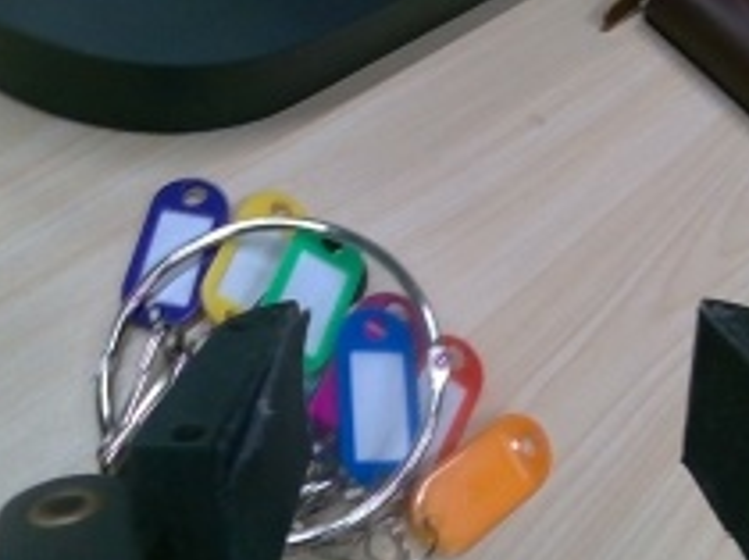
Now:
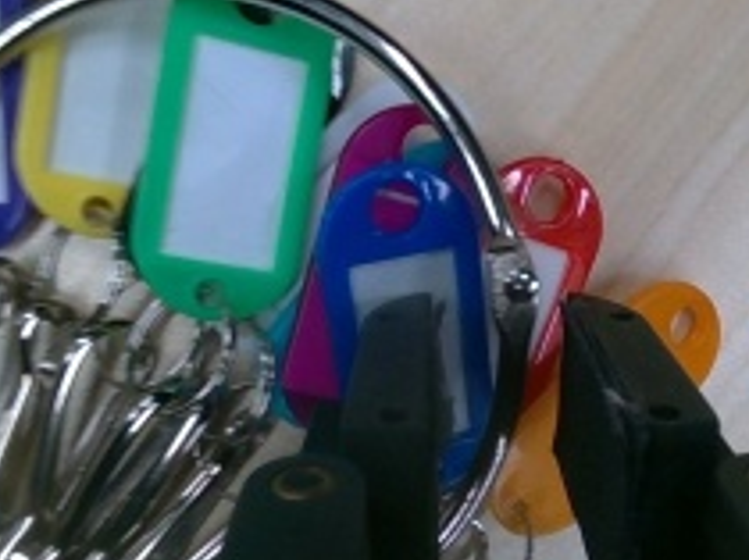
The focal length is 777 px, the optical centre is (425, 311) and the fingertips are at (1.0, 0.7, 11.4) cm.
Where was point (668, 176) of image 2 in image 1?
[524, 371]
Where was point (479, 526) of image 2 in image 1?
[399, 528]
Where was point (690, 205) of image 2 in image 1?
[535, 388]
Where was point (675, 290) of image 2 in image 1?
[527, 423]
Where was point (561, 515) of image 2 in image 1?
[460, 539]
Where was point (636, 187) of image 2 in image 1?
[506, 372]
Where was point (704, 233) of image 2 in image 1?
[543, 404]
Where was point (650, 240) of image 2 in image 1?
[513, 401]
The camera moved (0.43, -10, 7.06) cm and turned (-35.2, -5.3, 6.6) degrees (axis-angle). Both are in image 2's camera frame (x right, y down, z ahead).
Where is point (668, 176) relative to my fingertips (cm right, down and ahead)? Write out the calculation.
In image 1: (524, 371)
Lens distortion: small
Without the rotation = (524, 371) rotated by (35.2, 5.3, -6.6) degrees = (599, -175)
Parallax in y = -175 - 176 = -351 px
Pixels from centre = -175 - 311 = -486 px
Depth = (focal length * move down - pixels from centre * move ahead) / parallax = (777 * (-10) - (-486) * 7.06) / (-351) = (-7770 - (-3431.16)) / (-351) = -4338.84 / (-351) = 12.4 cm
Right of the camera = (x - centre x) * depth / focal length = (668 - 425) * 12.4 / 777 = 3.9 cm
Down from the camera = (y - centre y) * depth / focal length = (176 - 311) * 12.4 / 777 = -2.2 cm
From the fingertips = (right, down, depth) - fingertips = (3.9, -2.2, 12.4) - (1.0, 0.7, 11.4) = (2.9, -2.9, 1.0) cm
Between the fingers? no
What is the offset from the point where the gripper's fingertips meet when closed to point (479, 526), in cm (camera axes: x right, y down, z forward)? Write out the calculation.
In image 1: (399, 528)
Lens distortion: small
Without the rotation = (399, 528) rotated by (35.2, 5.3, -6.6) degrees = (470, 32)
Parallax in y = 32 - 526 = -494 px
Pixels from centre = 32 - 311 = -279 px
Depth = (focal length * move down - pixels from centre * move ahead) / parallax = (777 * (-10) - (-279) * 7.06) / (-494) = (-7770 - (-1969.74)) / (-494) = -5800.26 / (-494) = 11.7 cm
Right of the camera = (x - centre x) * depth / focal length = (479 - 425) * 11.7 / 777 = 0.8 cm
Down from the camera = (y - centre y) * depth / focal length = (526 - 311) * 11.7 / 777 = 3.2 cm
From the fingertips = (right, down, depth) - fingertips = (0.8, 3.2, 11.7) - (1.0, 0.7, 11.4) = (-0.2, 2.5, 0.3) cm
Between the fingers? no
